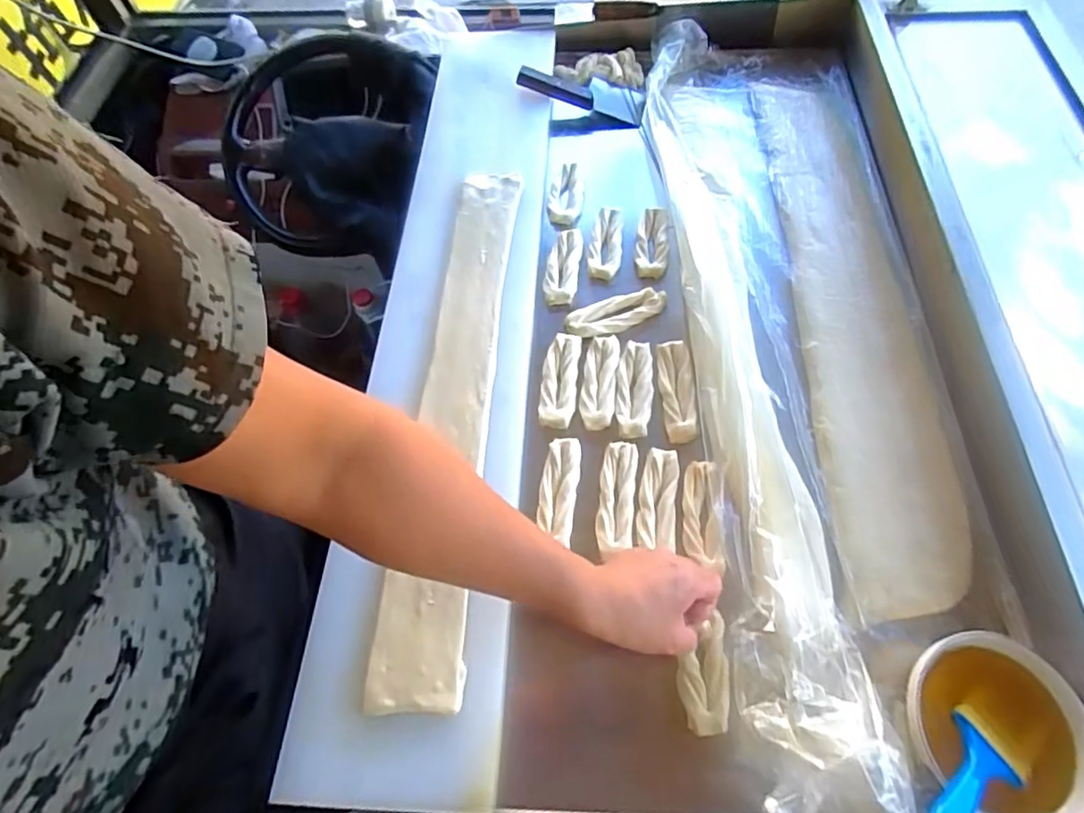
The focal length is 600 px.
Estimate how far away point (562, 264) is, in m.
0.715
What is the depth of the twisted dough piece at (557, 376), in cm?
64.6
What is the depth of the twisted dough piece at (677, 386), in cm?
63.4
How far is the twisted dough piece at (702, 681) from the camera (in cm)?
49.7
